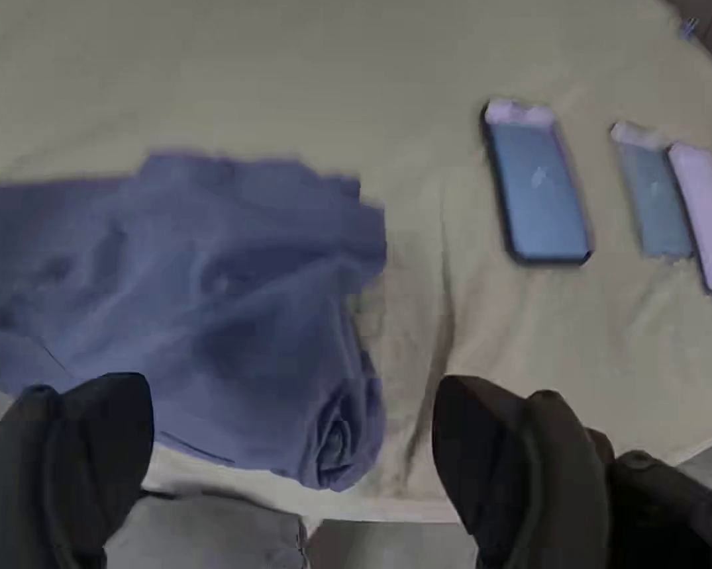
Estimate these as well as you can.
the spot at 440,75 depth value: 0.32 m
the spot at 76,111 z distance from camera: 0.27 m
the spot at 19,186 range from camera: 0.23 m
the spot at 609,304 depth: 0.25 m
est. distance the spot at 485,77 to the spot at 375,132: 0.14 m
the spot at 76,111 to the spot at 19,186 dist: 0.10 m
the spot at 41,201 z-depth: 0.23 m
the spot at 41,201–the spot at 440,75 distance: 0.38 m
